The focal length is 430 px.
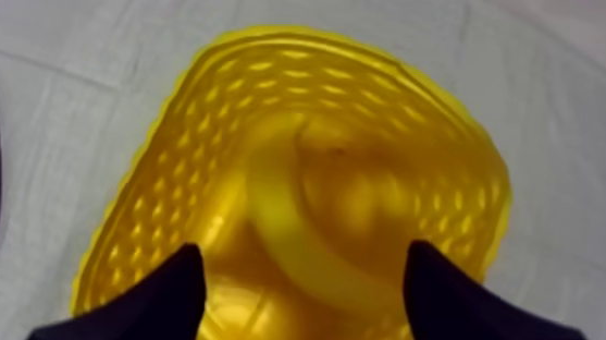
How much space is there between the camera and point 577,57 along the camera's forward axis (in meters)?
0.322

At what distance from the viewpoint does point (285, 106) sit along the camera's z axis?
0.249 m

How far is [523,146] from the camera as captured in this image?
0.999 ft

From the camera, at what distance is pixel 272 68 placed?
21.8 cm

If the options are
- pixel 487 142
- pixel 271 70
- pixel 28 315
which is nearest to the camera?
pixel 487 142

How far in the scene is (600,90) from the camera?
31.7cm

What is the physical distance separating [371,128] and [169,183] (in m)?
0.120

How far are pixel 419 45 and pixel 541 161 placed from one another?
0.448 ft

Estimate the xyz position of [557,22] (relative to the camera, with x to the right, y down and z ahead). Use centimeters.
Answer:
(22.8, -13.5, 31.5)

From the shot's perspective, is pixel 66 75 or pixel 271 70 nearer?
pixel 271 70

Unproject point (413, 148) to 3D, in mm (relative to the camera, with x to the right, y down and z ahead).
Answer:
(64, -12, 240)

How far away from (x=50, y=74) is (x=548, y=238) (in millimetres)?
423

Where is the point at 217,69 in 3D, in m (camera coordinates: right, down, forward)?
(-0.043, -0.050, 0.204)

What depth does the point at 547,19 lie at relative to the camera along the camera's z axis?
0.317 meters

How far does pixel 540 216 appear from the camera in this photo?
29.6 cm

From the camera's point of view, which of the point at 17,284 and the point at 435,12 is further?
the point at 435,12

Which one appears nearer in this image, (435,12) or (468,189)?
(468,189)

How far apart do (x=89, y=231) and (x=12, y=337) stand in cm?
11.9

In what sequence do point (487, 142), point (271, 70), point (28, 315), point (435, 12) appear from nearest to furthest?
point (487, 142) → point (271, 70) → point (28, 315) → point (435, 12)

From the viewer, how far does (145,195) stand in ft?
0.669

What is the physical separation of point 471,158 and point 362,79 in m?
0.071

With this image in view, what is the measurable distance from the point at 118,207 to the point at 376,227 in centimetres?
16.0

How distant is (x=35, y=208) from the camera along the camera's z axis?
27.8cm
